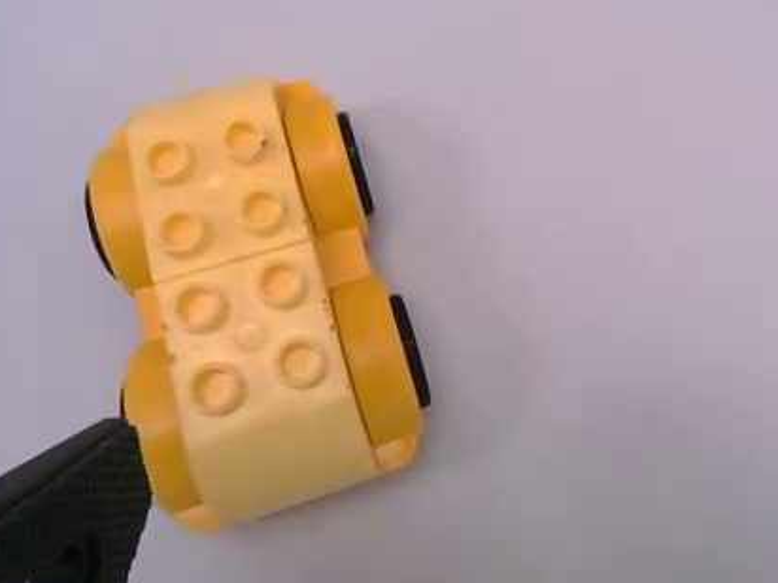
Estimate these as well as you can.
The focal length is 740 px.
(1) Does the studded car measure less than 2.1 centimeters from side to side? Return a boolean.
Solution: false
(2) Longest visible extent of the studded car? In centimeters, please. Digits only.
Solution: 9
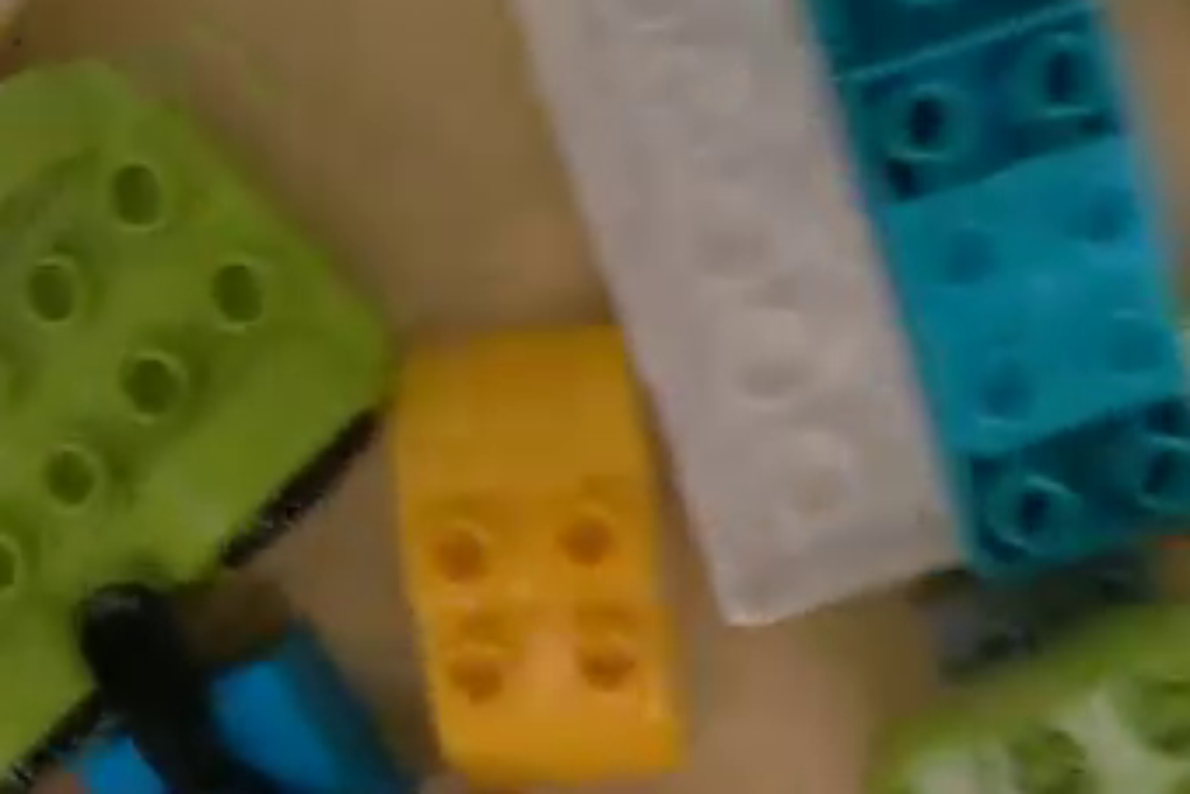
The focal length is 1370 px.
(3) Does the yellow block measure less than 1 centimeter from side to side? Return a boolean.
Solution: false
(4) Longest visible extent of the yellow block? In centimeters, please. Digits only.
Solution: 6
